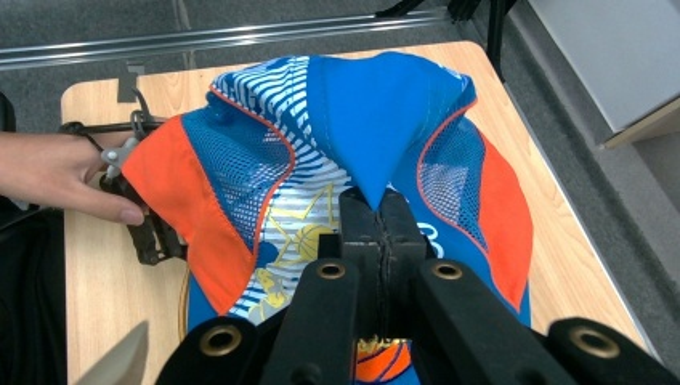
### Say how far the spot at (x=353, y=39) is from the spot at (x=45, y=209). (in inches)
Roughly 47.5 inches

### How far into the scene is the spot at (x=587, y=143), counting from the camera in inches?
Roughly 52.5 inches

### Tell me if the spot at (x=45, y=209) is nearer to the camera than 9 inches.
No

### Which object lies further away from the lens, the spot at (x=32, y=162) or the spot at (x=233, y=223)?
The spot at (x=32, y=162)

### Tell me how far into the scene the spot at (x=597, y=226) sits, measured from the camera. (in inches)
Roughly 47.1 inches

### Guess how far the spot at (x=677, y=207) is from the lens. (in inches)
Roughly 50.4 inches

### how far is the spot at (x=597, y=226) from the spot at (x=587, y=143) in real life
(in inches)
Roughly 13.5 inches

